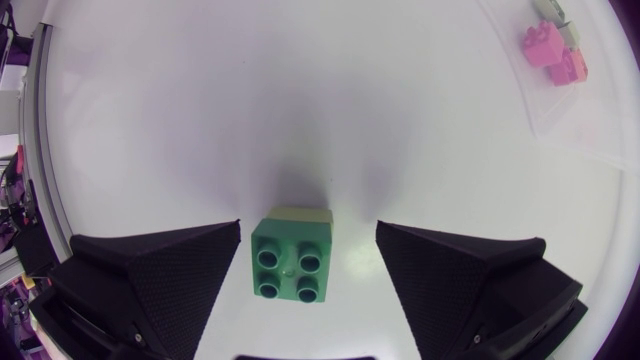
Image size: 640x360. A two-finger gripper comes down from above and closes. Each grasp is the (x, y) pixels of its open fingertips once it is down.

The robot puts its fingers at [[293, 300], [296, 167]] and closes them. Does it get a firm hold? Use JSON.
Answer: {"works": true}

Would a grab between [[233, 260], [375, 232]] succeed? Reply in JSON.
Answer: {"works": true}

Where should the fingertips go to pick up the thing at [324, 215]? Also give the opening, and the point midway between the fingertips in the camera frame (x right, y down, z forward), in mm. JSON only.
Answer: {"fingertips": [[244, 237], [350, 247]], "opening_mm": 54, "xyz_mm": [-7, 38, 110]}

